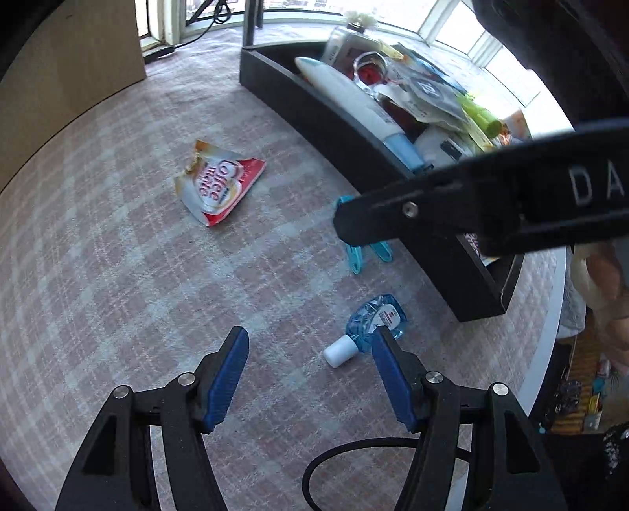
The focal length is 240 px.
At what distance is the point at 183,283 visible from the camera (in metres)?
0.13

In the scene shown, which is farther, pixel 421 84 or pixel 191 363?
pixel 421 84

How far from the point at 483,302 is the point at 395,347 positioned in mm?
93

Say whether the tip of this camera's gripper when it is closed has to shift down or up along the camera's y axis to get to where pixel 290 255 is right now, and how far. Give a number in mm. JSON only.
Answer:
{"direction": "up", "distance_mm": 42}

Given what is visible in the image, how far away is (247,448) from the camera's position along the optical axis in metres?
0.11

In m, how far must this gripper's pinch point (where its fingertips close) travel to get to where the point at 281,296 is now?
0.03

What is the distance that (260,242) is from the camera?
0.496 ft

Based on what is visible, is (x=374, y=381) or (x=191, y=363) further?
(x=374, y=381)

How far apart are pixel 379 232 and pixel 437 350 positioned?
130mm

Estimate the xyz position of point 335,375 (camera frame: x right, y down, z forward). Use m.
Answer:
(0.014, 0.067, 0.138)

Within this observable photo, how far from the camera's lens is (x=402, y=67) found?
5.94 inches

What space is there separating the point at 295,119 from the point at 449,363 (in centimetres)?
23.2

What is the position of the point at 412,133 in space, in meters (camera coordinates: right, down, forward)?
(0.079, -0.105, 0.159)

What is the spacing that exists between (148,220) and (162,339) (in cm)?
8.0

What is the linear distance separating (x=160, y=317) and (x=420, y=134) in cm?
22.5

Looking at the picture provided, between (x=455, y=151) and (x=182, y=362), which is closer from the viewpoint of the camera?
(x=182, y=362)

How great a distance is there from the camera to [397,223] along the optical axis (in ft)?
0.24

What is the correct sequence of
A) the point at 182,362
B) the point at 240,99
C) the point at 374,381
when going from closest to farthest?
the point at 182,362 → the point at 374,381 → the point at 240,99

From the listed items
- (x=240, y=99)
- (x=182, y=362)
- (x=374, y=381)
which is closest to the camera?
(x=182, y=362)

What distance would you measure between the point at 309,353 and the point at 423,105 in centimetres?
20.6

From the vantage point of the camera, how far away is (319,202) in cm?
17.0

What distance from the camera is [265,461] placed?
0.11 meters

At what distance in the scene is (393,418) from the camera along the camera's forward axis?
13.7 cm

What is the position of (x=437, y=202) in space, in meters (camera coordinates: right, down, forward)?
(0.037, -0.019, 0.062)

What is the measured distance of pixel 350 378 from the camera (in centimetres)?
13.9

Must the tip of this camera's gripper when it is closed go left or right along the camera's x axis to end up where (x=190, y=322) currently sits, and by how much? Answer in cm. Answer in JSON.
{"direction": "left", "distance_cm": 7.1}

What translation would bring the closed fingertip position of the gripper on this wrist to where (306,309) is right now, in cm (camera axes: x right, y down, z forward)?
(-0.3, -0.8, 1.6)
